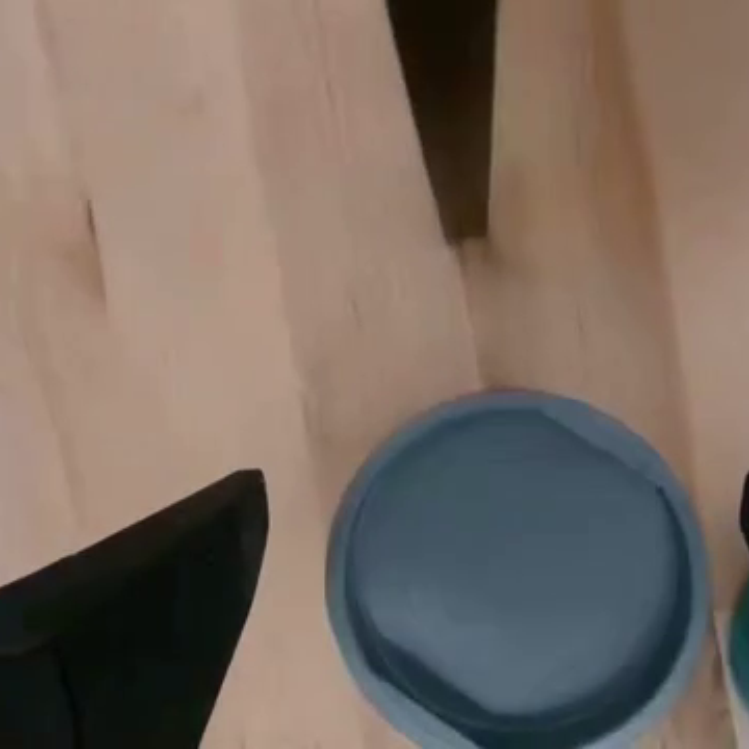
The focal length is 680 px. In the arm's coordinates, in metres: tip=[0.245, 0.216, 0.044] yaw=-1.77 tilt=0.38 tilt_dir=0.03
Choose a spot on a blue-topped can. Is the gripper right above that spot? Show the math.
Blue-topped can: pixel (517, 573)
Where the gripper would land: (514, 483)
Error right in the picture ≈ 0.000 m
Error up in the picture ≈ -0.016 m
Picture right, in the arm's axes = (cos(yaw), sin(yaw)) = (cos(-1.77), sin(-1.77)) = (-0.198, -0.980)
Picture up, in the arm's axes = (-sin(yaw), cos(yaw)) = (0.980, -0.198)
Move = error right × picture right + error up × picture up = 0.000 × (-0.198, -0.980) + (-0.016) × (0.980, -0.198) = (-0.016, 0.003) m
Target = tip + move = (0.245, 0.216) + (-0.016, 0.003) = (0.229, 0.219) m
Distance to move = √((-0.016)² + 0.003²) = 0.016 m
Lined up (within 0.02 m)? 0.016 < 0.02, so yes
